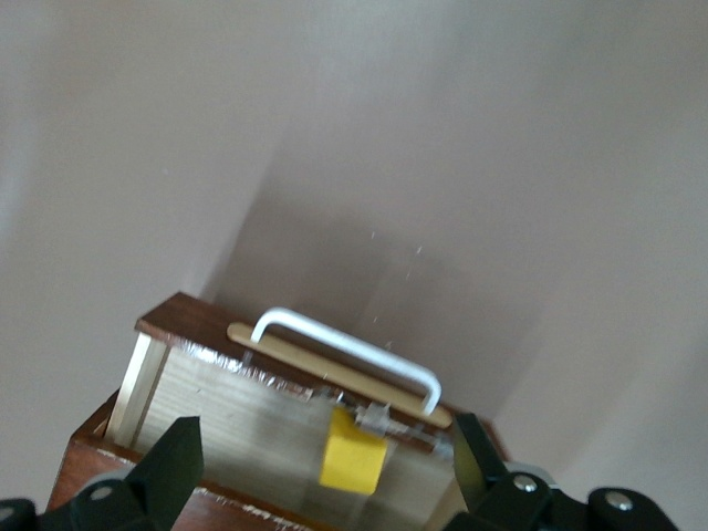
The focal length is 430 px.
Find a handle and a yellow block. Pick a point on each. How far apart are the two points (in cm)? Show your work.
Handle: pixel (349, 349), depth ≈ 35.5 cm
Yellow block: pixel (354, 454), depth ≈ 35.4 cm
Offset across the image ≈ 8.7 cm
Depth offset = 35.5 - 35.4 = 0.1 cm
Total distance = √(offset across the image² + depth offset²) = √(8.7² + 0.1²) = 8.7 cm
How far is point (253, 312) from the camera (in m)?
0.510
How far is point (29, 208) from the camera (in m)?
0.479
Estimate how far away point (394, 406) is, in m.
0.352
